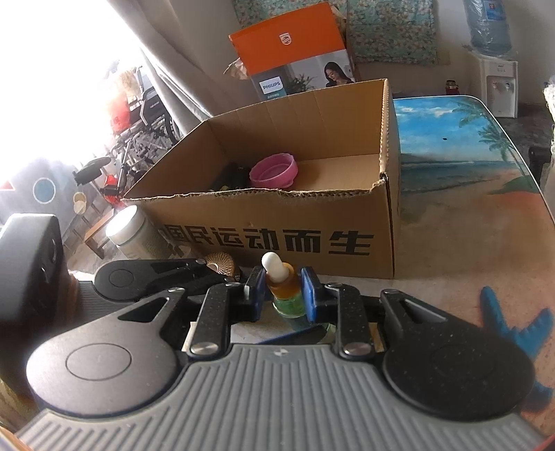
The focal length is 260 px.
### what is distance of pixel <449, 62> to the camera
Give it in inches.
About 45.7 inches

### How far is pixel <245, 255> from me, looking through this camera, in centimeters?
About 27.2 centimeters

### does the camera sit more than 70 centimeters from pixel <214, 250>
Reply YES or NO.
NO

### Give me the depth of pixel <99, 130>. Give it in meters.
About 1.923 meters

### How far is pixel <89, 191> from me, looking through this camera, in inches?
About 74.5 inches

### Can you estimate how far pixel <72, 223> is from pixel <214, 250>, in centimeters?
About 228.7 centimeters

